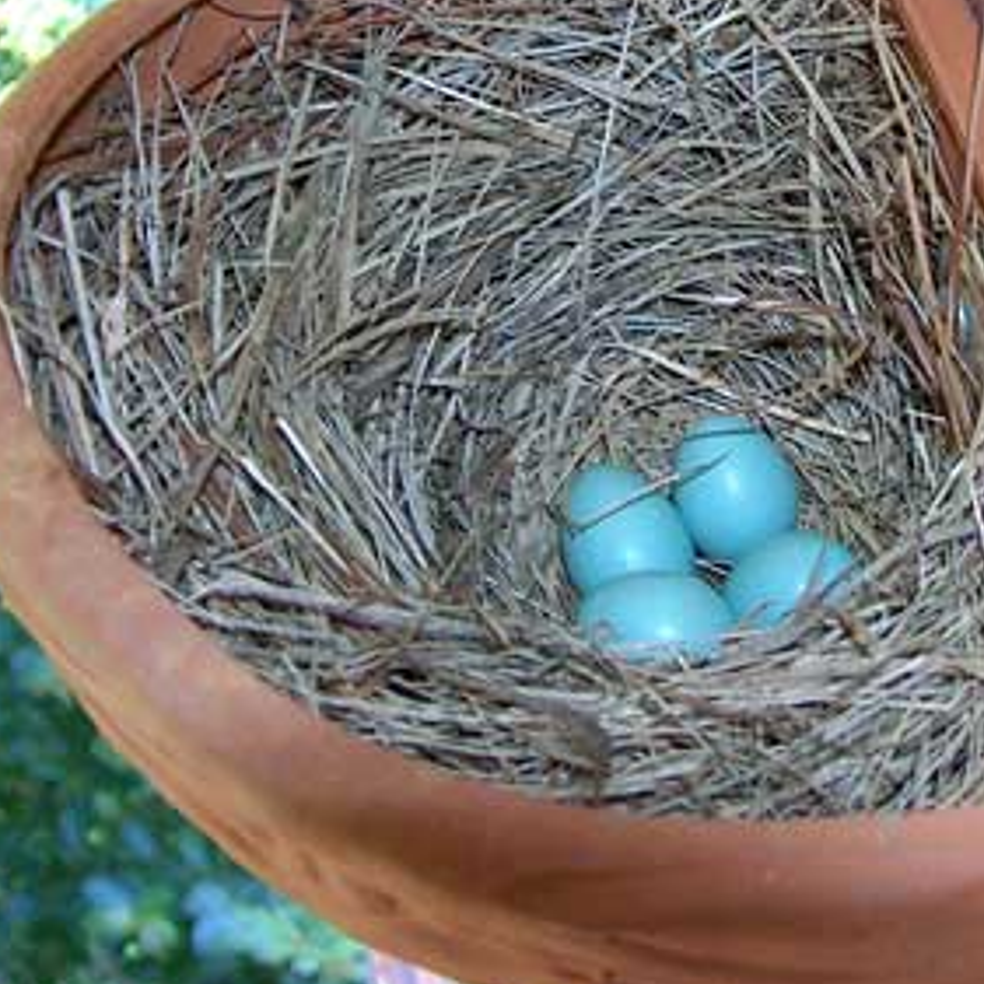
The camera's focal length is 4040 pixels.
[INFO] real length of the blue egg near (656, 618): 0.024 m
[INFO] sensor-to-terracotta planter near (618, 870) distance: 0.485 m
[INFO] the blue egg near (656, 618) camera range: 0.644 m
